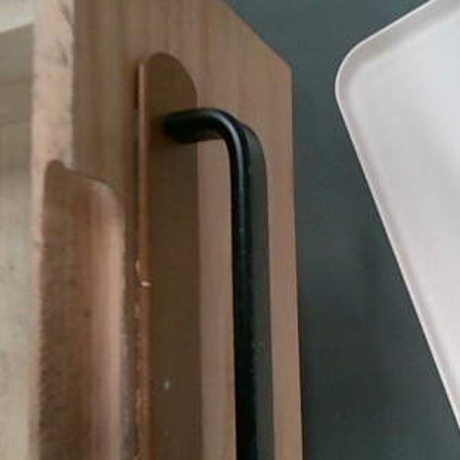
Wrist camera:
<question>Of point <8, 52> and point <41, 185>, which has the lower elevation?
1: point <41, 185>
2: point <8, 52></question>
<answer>2</answer>
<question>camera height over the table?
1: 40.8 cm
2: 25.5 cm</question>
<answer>1</answer>
